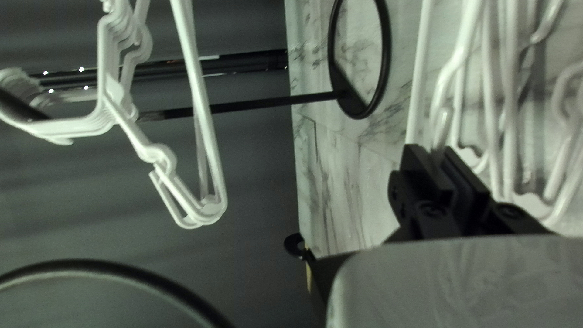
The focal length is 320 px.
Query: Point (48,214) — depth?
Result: 0.785 meters
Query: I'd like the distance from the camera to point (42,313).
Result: 0.859 meters
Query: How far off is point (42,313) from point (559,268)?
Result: 1.108 meters
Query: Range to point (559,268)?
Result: 0.075 meters
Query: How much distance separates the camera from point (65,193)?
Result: 0.783 meters
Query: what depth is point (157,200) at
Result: 0.837 meters
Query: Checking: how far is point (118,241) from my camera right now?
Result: 0.839 meters
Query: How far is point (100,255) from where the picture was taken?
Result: 0.836 meters
